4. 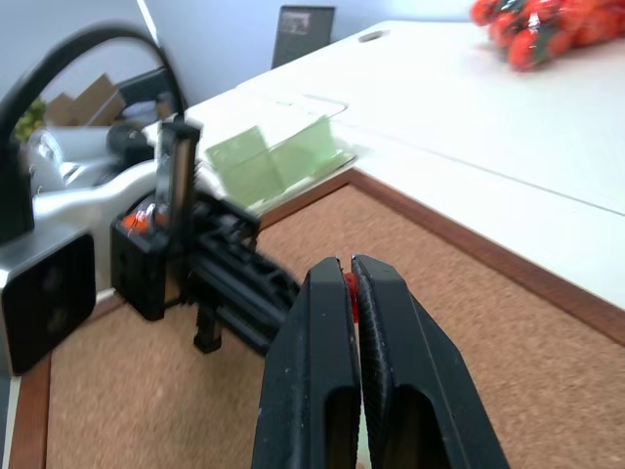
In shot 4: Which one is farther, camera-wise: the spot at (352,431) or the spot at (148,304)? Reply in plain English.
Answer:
I'd go with the spot at (148,304).
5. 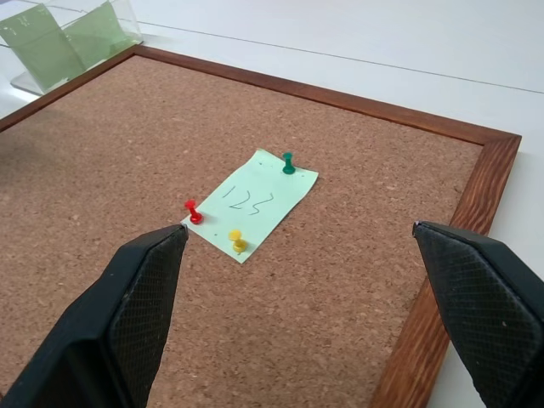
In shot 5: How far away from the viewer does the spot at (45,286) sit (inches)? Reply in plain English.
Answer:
7.3 inches.
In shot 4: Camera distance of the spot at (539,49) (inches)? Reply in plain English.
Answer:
Around 16.9 inches.
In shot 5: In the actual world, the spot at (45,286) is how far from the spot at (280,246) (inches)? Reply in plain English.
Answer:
Around 5.2 inches, point to point.
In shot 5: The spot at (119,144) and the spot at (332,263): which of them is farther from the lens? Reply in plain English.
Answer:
The farther one is the spot at (119,144).
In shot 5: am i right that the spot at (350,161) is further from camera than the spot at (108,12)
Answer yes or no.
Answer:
no
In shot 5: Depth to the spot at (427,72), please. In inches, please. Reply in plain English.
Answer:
Its depth is about 11.7 inches.
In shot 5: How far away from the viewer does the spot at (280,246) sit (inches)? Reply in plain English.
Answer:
Depth: 7.1 inches.
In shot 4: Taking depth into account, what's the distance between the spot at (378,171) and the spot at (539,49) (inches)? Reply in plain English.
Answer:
It comes to 10.2 inches.
